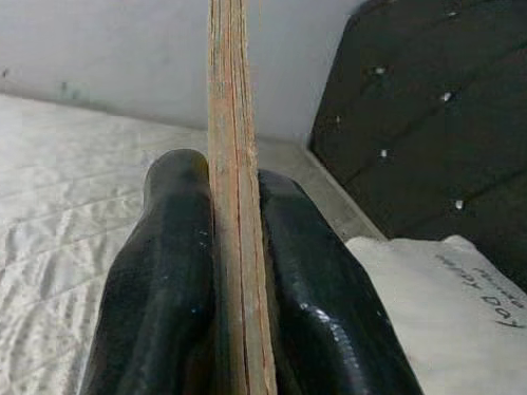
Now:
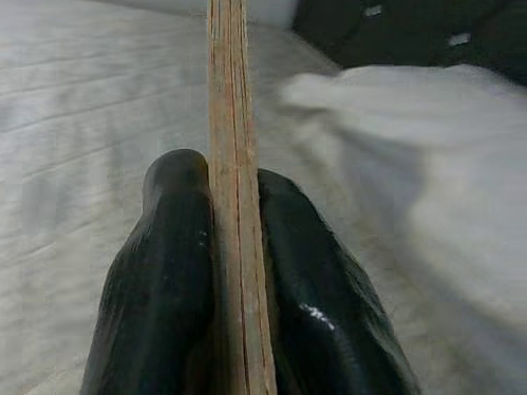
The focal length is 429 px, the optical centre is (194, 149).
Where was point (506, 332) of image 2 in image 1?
out of view
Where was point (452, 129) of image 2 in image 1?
[428, 343]
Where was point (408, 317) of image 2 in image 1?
out of view
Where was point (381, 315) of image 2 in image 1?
on the gripper
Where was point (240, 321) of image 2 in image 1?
on the gripper
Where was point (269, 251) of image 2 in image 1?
on the gripper
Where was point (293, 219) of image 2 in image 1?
on the gripper
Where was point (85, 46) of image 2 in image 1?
[120, 182]
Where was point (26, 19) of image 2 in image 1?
[72, 148]
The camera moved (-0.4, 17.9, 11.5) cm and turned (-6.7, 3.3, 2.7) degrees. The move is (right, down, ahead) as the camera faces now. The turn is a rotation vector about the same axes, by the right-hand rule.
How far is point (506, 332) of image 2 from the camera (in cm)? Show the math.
Match in image 1: out of view, so can't triangulate
Depth ~ 29.4 cm
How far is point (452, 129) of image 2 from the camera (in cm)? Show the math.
Match in image 1: (428, 343)
Lens distortion: small
With the camera's turn undone = (428, 343) rotated by (6.7, -3.3, -2.7) degrees = (395, 271)
Disparity in y = 271 - 129 = 142 px
Pixels from centre = 271 - 149 = 122 px
Depth = (focal length * move down - pixels from centre * move ahead) / disparity = (429 * 17.9 - 122 * 11.5) / 142 = (7679.1 - 1403) / 142 = 6276.1 / 142 = 44.2 cm
